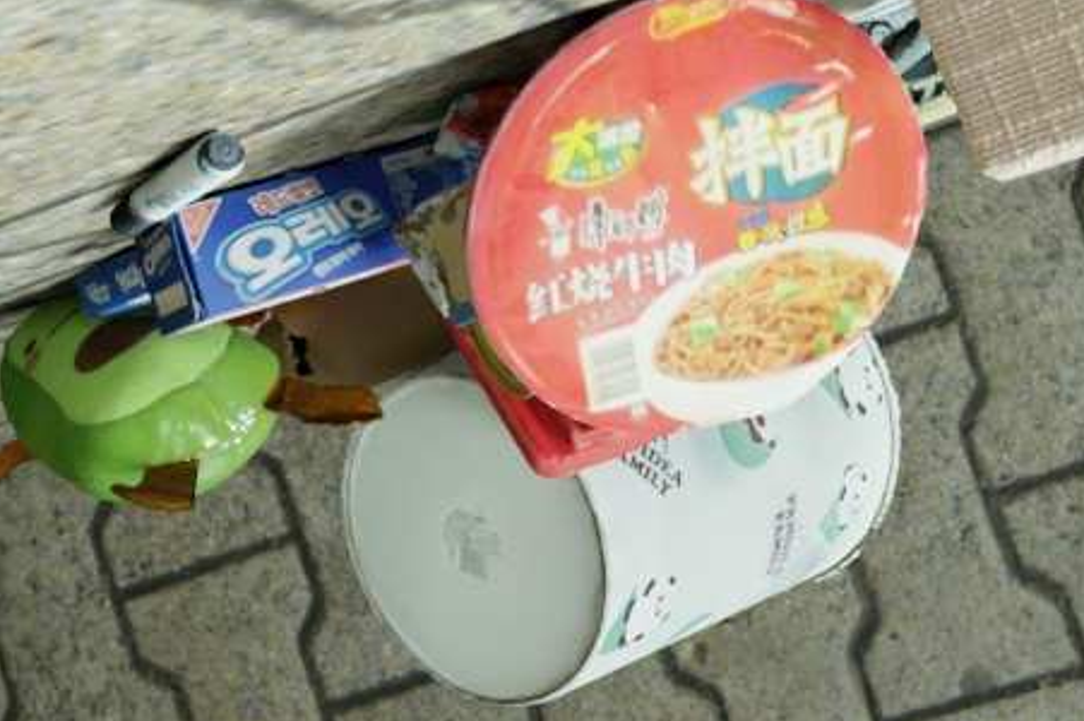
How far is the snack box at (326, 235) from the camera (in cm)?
104.6
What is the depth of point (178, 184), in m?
0.848
